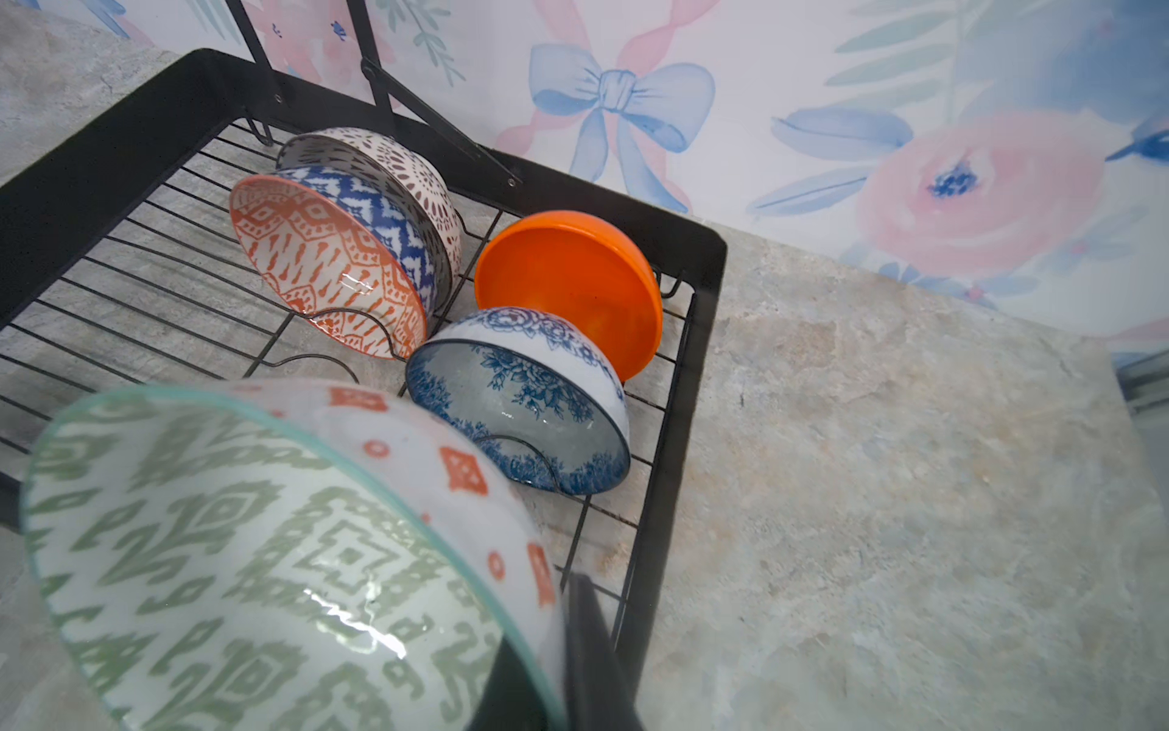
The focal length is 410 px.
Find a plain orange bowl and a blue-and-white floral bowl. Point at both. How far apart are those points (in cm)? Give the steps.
Plain orange bowl: at (562, 265), depth ≈ 23.8 cm
Blue-and-white floral bowl: at (509, 371), depth ≈ 24.7 cm
Difference in the image plane ≈ 6.6 cm
Depth difference = 24.7 - 23.8 = 0.9 cm
Straight-line distance = √(difference in the image plane² + depth difference²) = √(6.6² + 0.9²) = 6.7 cm
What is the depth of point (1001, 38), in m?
0.232
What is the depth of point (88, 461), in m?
0.085
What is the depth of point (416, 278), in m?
0.215
